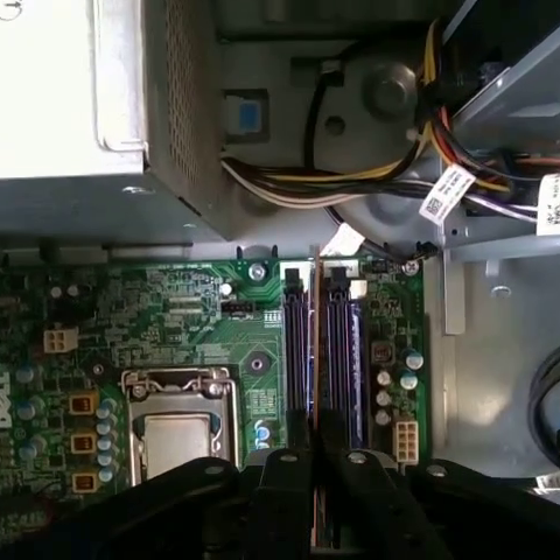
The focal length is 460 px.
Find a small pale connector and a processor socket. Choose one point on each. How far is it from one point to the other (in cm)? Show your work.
Small pale connector: at (60, 341), depth ≈ 20.6 cm
Processor socket: at (184, 414), depth ≈ 21.3 cm
Offset across the image ≈ 6.5 cm
Depth offset = 21.3 - 20.6 = 0.7 cm
Straight-line distance = √(offset across the image² + depth offset²) = √(6.5² + 0.7²) = 6.5 cm
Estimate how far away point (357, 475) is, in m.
0.107
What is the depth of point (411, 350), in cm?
21.3
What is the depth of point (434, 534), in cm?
7.9
